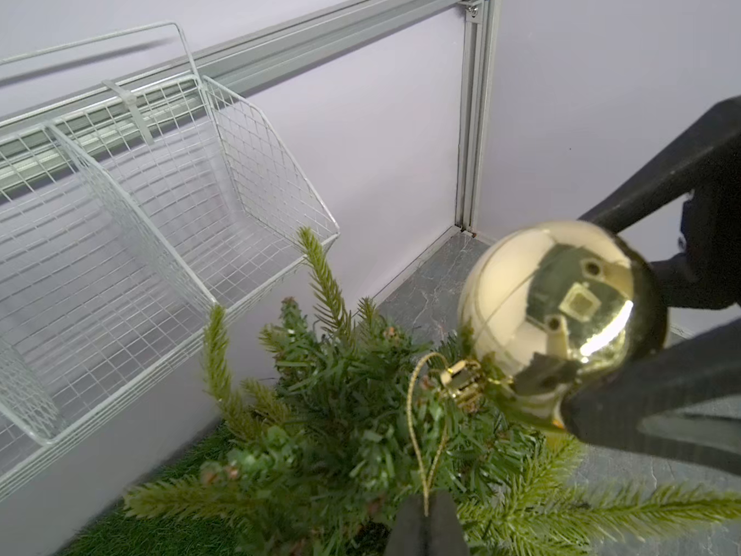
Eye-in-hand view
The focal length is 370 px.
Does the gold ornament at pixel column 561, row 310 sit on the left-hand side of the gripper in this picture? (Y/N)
N.
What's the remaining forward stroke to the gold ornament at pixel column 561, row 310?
14 mm.
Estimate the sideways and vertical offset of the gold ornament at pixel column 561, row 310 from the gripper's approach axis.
33 mm right, 48 mm up.
